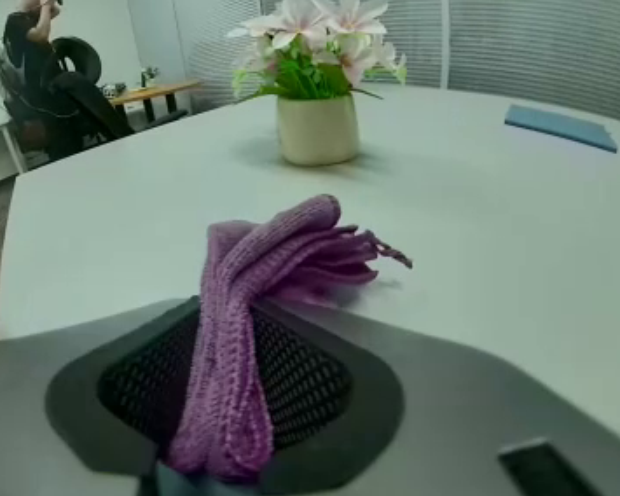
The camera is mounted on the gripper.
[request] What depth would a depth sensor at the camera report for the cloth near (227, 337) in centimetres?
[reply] ~9.7cm.
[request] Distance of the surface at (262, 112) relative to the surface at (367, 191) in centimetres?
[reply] ~39.9cm.
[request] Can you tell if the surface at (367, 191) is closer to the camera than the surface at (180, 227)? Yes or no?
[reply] No.
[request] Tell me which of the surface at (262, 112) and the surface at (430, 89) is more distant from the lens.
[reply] The surface at (430, 89).
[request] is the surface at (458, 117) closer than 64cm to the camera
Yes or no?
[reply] Yes.
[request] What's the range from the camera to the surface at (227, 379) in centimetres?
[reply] ~9.4cm.
